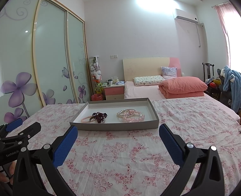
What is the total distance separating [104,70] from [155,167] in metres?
2.374

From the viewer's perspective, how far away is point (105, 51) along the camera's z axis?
2179 millimetres

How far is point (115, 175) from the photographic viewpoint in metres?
0.164

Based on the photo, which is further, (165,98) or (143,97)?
(143,97)

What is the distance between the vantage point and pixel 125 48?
2127 millimetres

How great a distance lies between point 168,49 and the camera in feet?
6.684

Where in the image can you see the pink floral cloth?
(134, 160)

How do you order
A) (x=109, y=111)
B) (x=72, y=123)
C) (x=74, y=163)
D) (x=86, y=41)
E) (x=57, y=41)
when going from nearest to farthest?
(x=74, y=163) < (x=72, y=123) < (x=109, y=111) < (x=57, y=41) < (x=86, y=41)

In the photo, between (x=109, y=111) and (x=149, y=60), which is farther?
(x=149, y=60)

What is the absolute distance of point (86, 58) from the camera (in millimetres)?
2215

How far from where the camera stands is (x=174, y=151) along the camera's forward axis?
68 mm

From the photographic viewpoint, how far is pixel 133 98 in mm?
491

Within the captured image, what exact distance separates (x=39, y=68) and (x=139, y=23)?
7.592 feet

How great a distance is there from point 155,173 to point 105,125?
0.690ft

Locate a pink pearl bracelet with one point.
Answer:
[85, 119]

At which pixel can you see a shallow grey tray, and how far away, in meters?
(115, 126), 0.309 meters

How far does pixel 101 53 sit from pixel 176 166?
246.7cm

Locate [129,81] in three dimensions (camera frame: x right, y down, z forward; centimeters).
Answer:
(20.4, -38.3, 227.9)

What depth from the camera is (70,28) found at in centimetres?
138.0

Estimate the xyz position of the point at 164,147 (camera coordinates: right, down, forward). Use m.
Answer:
(0.120, 0.135, 0.222)
